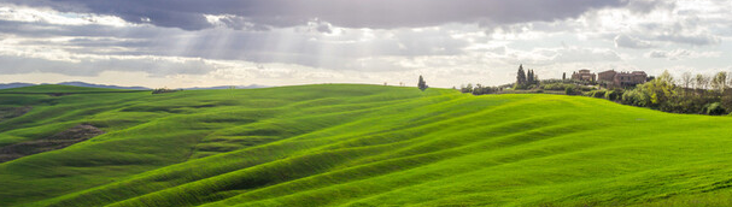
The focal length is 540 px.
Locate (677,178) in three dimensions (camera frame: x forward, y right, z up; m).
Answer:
(51.01, 29.71, -7.21)

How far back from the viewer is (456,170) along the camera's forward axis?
72.2 meters

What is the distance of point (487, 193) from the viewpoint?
184 feet

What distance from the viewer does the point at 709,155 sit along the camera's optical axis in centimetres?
6301

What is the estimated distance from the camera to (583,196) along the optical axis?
49.4 m

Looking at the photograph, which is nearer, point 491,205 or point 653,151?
point 491,205

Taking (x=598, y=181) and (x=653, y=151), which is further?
(x=653, y=151)

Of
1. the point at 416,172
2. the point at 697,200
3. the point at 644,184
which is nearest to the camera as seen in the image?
the point at 697,200

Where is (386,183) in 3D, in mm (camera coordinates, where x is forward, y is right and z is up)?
(69056, 2645, -10350)

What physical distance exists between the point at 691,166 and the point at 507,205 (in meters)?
22.8

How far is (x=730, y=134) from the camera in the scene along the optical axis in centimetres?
7743

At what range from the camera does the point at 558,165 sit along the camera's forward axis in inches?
2633

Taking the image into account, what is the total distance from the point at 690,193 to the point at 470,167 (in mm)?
30750

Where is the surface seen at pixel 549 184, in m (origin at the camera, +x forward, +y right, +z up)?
(57.89, 19.83, -8.83)

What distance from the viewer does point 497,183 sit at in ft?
197

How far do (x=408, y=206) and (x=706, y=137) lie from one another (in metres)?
50.0

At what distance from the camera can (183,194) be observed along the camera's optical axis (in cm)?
7834

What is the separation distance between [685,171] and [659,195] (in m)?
10.6

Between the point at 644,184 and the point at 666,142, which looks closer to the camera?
the point at 644,184

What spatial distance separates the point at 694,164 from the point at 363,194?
37.1 meters

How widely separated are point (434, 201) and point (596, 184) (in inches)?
638

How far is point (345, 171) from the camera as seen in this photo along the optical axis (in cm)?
7961

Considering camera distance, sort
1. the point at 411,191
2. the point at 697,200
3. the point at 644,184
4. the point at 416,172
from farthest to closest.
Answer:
the point at 416,172, the point at 411,191, the point at 644,184, the point at 697,200
